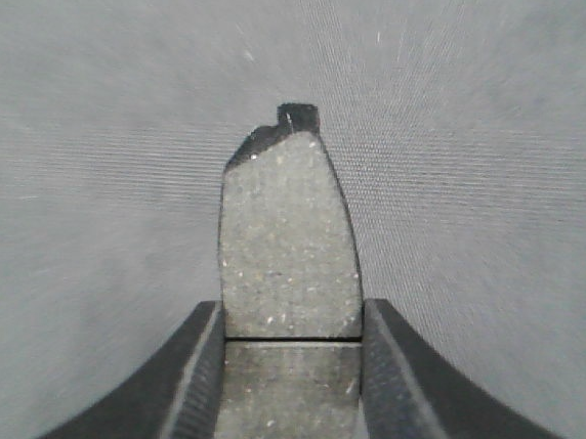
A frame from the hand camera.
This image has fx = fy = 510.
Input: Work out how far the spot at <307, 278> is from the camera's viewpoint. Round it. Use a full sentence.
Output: From the viewpoint of this photo, the spot at <307, 278> is 12 centimetres away.
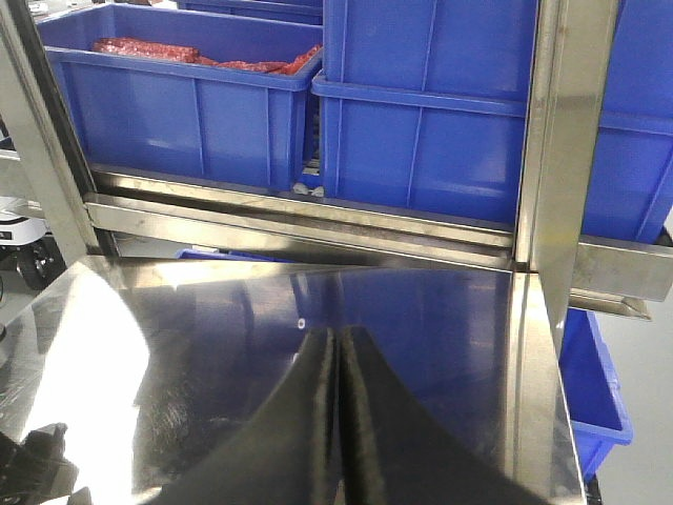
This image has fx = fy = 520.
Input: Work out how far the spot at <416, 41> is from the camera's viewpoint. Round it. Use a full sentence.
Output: From the viewpoint of this photo, the spot at <416, 41> is 60 centimetres away.
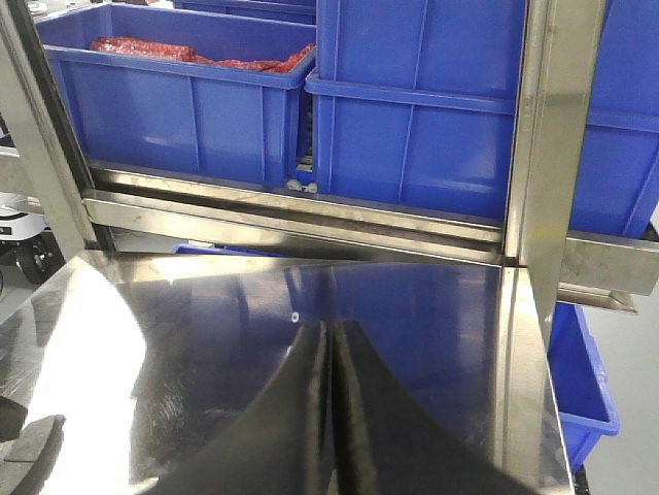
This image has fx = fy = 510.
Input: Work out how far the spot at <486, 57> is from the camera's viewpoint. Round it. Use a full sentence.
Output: From the viewpoint of this photo, the spot at <486, 57> is 59 centimetres away.
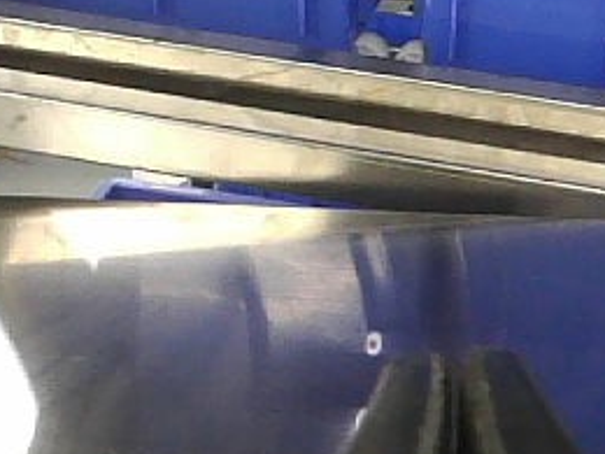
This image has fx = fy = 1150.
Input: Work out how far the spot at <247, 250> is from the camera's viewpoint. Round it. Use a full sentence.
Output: From the viewpoint of this photo, the spot at <247, 250> is 66 centimetres away.
